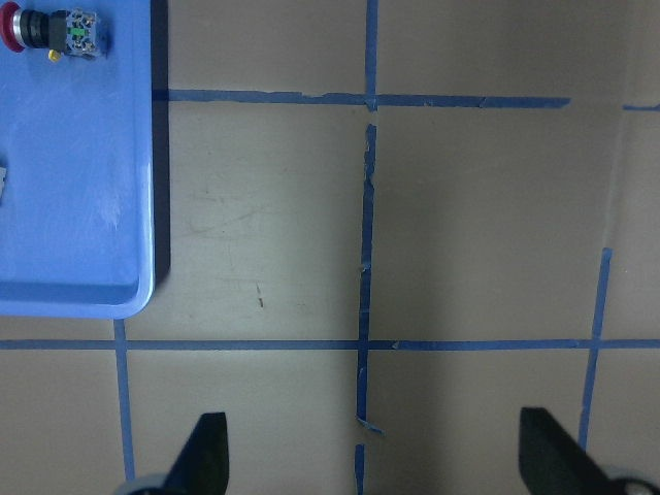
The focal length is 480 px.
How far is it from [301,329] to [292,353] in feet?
0.088

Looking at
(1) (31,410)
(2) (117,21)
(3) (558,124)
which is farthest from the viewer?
(1) (31,410)

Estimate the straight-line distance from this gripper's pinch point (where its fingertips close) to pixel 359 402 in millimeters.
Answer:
349

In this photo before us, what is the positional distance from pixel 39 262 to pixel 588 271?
20.90 inches

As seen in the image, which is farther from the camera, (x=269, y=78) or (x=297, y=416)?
(x=297, y=416)

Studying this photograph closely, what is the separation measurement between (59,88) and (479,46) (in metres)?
0.372

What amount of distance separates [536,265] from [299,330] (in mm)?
243

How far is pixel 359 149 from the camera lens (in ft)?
1.442

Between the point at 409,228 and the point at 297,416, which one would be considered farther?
the point at 297,416

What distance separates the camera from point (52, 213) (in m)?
0.438

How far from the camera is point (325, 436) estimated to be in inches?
19.67

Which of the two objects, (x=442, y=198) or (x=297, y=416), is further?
(x=297, y=416)

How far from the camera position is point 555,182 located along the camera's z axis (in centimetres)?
45.4

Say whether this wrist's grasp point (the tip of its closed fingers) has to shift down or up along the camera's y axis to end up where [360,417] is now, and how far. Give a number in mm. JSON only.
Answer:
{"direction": "down", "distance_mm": 119}

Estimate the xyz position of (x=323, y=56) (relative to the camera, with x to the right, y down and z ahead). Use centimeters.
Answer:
(-1.0, -16.8, 42.1)

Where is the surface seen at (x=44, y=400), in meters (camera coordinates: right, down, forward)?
(-0.291, 0.155, 0.477)

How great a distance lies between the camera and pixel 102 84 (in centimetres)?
41.7

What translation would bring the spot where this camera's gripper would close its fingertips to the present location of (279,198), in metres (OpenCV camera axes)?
(-0.063, -0.104, 0.285)

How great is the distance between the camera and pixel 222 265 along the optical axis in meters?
0.457

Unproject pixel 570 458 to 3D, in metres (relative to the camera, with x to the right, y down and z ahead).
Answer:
(0.057, 0.051, 0.115)

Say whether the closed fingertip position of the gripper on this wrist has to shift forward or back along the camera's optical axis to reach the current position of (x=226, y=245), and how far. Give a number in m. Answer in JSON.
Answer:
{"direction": "forward", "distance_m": 0.292}

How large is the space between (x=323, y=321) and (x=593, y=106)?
0.325m

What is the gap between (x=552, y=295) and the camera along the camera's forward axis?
47.9cm

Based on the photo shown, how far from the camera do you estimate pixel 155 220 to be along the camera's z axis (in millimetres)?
444

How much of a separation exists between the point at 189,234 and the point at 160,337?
10.9 centimetres

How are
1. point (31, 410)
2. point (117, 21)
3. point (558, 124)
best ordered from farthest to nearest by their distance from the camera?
point (31, 410)
point (558, 124)
point (117, 21)

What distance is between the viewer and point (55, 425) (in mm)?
483
